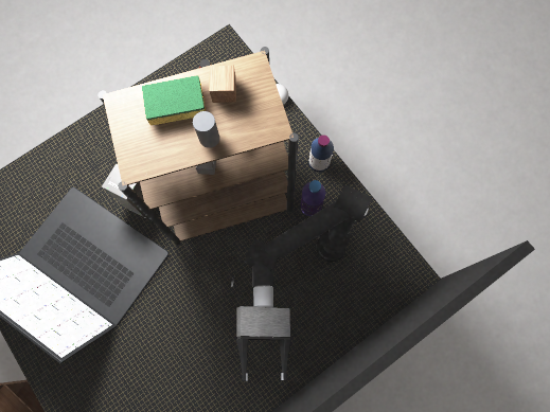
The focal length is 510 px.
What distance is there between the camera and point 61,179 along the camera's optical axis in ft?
4.921

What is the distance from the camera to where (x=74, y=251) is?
142.8 centimetres

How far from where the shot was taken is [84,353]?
1.367m

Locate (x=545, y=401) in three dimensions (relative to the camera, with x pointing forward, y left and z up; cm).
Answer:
(211.3, -110.0, -79.7)

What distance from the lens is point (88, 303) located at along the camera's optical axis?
139.0 cm

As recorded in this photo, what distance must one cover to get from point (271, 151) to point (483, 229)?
1.518 m

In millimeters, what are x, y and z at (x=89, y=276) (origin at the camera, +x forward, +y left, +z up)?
(1409, 515, -197)

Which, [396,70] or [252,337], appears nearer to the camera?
[252,337]

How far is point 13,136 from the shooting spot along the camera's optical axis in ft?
8.066

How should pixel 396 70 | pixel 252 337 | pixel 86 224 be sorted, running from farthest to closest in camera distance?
1. pixel 396 70
2. pixel 86 224
3. pixel 252 337

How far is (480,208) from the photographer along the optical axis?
233.3cm

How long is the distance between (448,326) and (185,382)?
4.247ft

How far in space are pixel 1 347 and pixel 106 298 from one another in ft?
3.725

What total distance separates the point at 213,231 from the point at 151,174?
0.526m

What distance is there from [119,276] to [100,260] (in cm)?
7.5

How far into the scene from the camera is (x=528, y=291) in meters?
2.231

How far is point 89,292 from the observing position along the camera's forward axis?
1397 millimetres

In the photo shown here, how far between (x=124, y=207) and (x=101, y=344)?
38.4cm

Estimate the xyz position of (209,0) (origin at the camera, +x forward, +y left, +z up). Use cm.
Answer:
(265.1, 34.6, 108.3)

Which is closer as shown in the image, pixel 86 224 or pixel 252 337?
pixel 252 337

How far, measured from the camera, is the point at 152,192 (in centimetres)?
111.7

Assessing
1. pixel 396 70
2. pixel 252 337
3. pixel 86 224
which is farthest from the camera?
pixel 396 70
